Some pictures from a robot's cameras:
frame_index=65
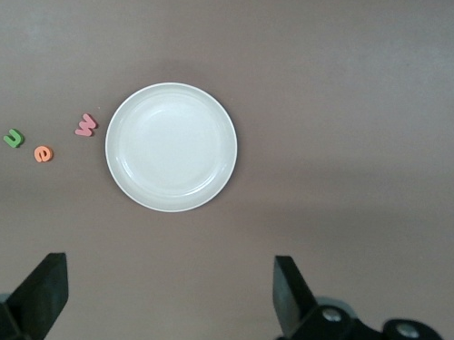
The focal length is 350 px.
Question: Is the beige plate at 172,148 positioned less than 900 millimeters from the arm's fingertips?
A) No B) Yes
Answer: B

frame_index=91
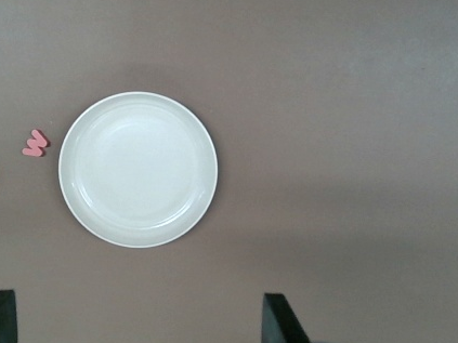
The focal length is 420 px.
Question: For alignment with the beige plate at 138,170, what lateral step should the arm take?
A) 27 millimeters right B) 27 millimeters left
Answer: B

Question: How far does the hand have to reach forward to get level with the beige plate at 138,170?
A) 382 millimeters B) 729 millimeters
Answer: A

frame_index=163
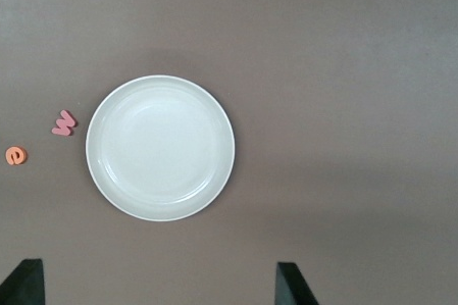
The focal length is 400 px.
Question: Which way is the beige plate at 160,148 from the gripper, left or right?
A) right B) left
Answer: B

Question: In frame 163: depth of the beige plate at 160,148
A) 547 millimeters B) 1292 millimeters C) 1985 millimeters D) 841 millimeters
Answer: A

